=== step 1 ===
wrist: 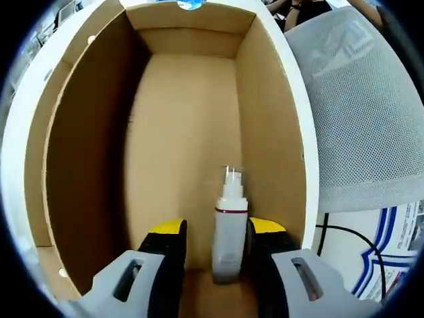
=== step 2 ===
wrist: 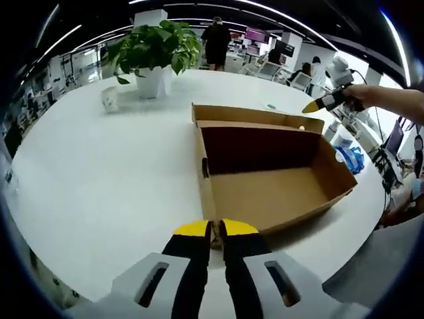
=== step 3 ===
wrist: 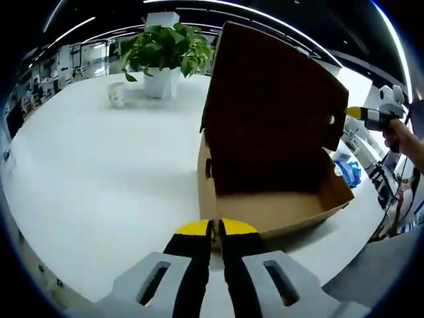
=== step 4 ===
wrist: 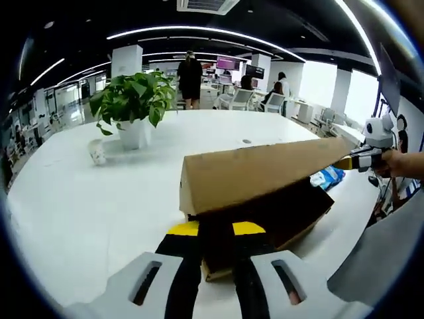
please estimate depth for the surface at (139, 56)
I'd say 367.7 cm.
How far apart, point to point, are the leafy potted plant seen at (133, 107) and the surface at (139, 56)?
Somewhere around 567.3 cm.
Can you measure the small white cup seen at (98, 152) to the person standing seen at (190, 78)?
Just about 253.7 cm.
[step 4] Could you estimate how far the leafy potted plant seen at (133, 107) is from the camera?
The camera is 37.7 cm from the leafy potted plant seen at (133, 107).
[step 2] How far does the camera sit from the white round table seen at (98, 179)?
Around 20.9 cm.
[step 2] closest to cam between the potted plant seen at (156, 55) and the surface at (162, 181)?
That's the surface at (162, 181).
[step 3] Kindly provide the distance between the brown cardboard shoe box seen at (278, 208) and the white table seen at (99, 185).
Somewhere around 32.6 cm.
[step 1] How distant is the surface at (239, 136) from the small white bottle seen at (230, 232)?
Estimated: 10.5 cm.
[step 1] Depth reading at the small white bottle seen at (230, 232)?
Roughly 11.5 cm.
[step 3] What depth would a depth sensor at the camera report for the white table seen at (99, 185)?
Looks like 18.9 cm.
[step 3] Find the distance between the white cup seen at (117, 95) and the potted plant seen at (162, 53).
I get 20.9 cm.
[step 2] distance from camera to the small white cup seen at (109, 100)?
Somewhere near 34.1 cm.
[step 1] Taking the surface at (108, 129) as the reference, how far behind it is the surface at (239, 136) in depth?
It's 4.5 cm farther away.
